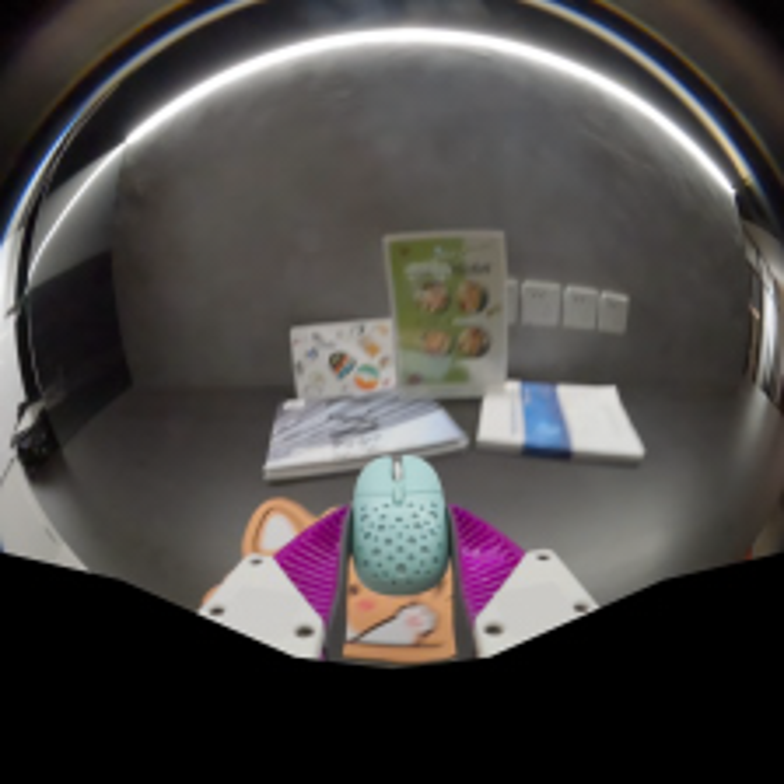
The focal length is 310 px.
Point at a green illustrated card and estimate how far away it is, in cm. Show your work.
Location: (446, 309)
Endpoints: (393, 315), (505, 315)
Size in pixels = 505 - 393 = 112 px
Real size ~ 20.6 cm
Depth = focal length * real size / size in pixels = 310 * 20.6 / 112 = 57.0 cm
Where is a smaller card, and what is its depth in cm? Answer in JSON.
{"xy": [341, 351], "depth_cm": 62.1}
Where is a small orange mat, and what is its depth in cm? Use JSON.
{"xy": [393, 628], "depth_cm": 21.0}
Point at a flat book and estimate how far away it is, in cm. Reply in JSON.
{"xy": [358, 435], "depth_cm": 48.7}
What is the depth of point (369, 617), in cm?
22.1
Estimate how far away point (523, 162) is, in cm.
45.0
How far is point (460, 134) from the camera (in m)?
0.440
